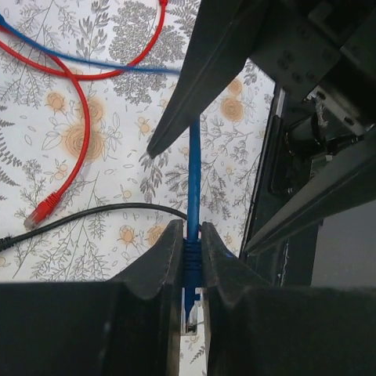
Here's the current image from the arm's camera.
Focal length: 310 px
What is the depth value of the blue plug at (192, 266), in inches? Tell me briefly.
Answer:
I'd say 5.1 inches.
Give the depth of point (55, 44) relative to the camera. (Unit: inches) Tell me briefly.
Answer:
I'd say 14.4 inches.
From where this photo was taken, how far away is point (331, 347), in inches? Tell me briefly.
Answer:
Somewhere near 1.2 inches.
Could you estimate how far point (42, 191) is from the camera, in inches? Tell me briefly.
Answer:
Roughly 12.9 inches.
Tell me how far into the scene point (331, 213) sits, measured from the camera. (Unit: inches) Tell me briefly.
Answer:
Roughly 5.0 inches from the viewpoint.
closer one? point (203, 342) / point (207, 263)
Tell me briefly.
Answer:
point (207, 263)
Range to point (350, 333), in inches? Tell me briefly.
Answer:
Somewhere near 1.2 inches.
